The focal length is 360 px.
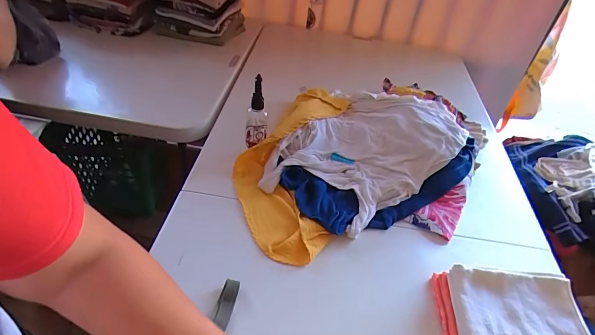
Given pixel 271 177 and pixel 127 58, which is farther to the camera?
pixel 127 58

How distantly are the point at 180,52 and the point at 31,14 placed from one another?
1.350 ft

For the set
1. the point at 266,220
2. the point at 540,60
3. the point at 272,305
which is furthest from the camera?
the point at 540,60

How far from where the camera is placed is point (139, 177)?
145.3 centimetres

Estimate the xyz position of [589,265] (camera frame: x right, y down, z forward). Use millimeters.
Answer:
(676, 227, 827)

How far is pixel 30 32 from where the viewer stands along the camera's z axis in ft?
3.120

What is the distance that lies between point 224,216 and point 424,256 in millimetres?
391

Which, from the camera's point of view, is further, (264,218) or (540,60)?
(540,60)

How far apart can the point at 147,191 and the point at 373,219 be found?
1.081m

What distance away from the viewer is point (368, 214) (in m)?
0.690

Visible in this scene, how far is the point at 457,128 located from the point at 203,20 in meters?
0.845

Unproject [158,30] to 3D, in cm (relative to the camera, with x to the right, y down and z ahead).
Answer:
(-46.8, -46.3, 120.2)

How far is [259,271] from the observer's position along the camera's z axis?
618mm

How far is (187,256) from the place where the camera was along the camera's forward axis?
0.662 meters

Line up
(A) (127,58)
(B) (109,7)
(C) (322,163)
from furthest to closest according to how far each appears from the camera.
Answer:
(A) (127,58)
(B) (109,7)
(C) (322,163)

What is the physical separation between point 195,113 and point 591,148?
1195 millimetres

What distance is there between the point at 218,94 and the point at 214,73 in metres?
0.068

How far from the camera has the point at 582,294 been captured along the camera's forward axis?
34.56 inches

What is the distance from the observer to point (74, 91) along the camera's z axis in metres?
1.306

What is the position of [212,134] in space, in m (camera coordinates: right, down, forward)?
(-0.231, -0.091, 0.973)

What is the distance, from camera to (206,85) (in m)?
1.216

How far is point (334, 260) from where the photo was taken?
2.111 ft
